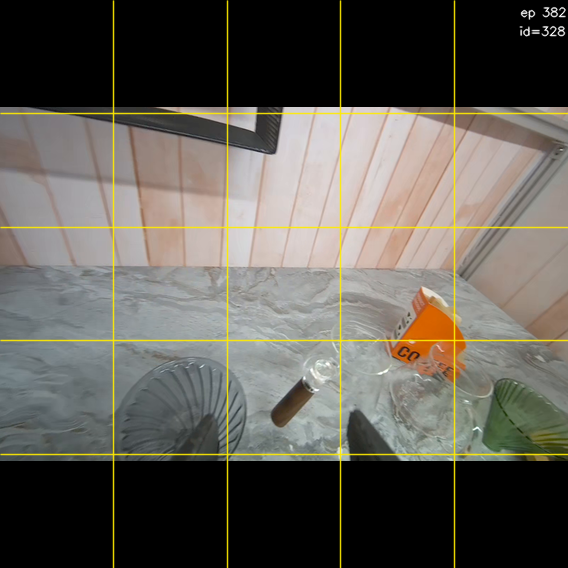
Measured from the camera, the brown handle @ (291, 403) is twenty-six centimetres away.
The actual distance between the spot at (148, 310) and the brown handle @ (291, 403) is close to twenty-eight centimetres.
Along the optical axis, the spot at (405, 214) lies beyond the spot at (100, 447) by thirty-five centimetres.
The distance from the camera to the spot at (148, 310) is thirty-nine centimetres.
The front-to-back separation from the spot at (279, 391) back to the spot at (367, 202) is twenty-one centimetres.
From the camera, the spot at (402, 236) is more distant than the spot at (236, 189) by nineteen centimetres.
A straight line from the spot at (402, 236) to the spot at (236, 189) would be forty-five centimetres long.
